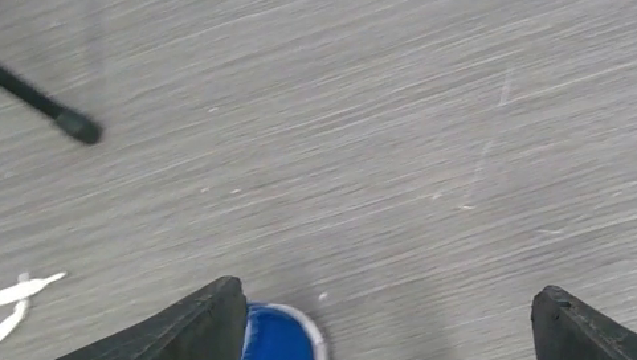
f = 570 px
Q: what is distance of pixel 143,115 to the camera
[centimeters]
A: Roughly 41.8 cm.
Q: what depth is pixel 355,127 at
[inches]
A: Its depth is about 14.3 in.
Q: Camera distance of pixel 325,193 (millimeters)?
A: Roughly 352 mm from the viewpoint.
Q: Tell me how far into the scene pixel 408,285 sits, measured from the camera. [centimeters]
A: Estimated at 31.3 cm.
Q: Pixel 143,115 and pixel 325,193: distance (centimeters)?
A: Somewhere around 14.9 cm.
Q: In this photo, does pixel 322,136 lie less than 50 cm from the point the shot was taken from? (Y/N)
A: Y
